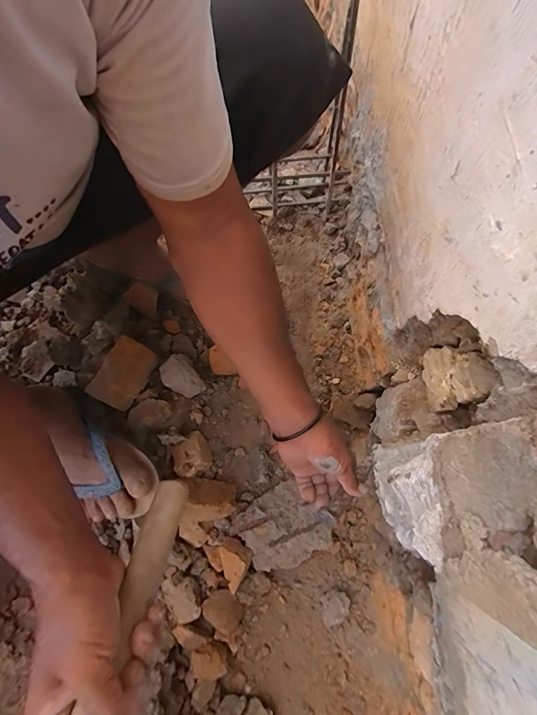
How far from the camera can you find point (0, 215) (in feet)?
0.793

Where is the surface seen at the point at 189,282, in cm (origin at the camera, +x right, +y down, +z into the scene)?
(-7.9, -7.5, 36.6)

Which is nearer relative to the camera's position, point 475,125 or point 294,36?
point 475,125

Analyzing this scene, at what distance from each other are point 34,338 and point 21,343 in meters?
0.024

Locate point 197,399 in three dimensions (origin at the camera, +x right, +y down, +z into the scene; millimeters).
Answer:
(-126, 76, 651)

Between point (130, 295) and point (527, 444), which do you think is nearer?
point (527, 444)

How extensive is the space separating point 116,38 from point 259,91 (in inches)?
8.51

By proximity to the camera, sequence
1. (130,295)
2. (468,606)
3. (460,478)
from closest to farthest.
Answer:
(460,478) → (468,606) → (130,295)

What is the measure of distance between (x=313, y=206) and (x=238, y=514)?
0.611 metres

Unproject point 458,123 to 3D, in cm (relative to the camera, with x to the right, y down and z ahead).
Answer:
(14.6, -18.0, 28.1)

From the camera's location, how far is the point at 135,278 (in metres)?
0.643

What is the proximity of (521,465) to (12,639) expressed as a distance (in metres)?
0.592

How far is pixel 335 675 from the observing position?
0.566m

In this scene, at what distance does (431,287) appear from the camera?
1.186 ft

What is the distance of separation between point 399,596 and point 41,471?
18.70 inches

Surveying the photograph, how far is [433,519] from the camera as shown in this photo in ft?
0.854

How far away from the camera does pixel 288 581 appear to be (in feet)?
1.967

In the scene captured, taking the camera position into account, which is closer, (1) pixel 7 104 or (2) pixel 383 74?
(1) pixel 7 104

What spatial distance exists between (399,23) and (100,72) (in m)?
0.348

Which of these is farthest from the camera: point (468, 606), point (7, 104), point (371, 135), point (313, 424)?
point (371, 135)

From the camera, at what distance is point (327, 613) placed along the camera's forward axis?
576mm

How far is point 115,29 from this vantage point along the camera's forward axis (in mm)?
184

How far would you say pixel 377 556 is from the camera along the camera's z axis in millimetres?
584
